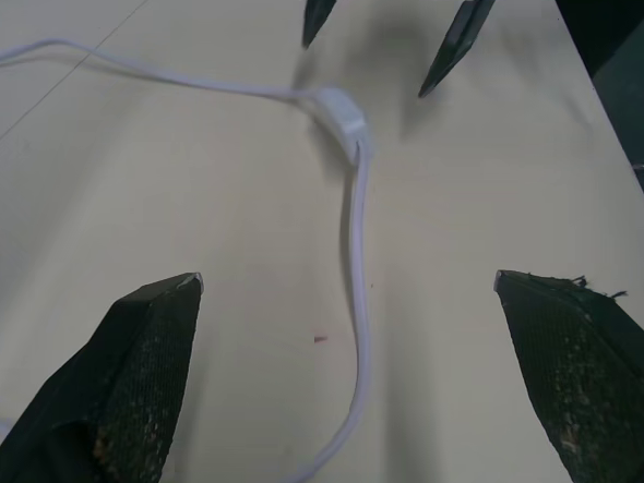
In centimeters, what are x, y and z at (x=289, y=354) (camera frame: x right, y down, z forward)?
(-1.3, 4.7, 17.5)

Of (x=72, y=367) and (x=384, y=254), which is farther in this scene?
(x=384, y=254)

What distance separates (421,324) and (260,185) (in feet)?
0.377

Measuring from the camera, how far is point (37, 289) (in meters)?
0.196

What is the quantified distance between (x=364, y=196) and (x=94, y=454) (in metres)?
0.188

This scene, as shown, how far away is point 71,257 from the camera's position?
8.16 inches

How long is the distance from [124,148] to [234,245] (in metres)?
0.109

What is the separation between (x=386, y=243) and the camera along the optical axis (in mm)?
213

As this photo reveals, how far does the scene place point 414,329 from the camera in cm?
18.3

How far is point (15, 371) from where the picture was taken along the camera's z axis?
17.1cm

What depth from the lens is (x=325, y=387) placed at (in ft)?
0.546

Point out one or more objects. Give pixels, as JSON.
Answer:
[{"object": "cord", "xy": [356, 301]}]

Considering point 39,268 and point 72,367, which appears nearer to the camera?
point 72,367

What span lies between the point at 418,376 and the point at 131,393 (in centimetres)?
12.9

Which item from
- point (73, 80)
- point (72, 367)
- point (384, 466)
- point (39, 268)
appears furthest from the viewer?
point (73, 80)

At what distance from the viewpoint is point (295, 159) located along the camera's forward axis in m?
0.252

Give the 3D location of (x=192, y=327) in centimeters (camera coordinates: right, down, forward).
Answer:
(-2.9, 1.9, 9.6)

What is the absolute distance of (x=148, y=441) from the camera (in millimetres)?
69
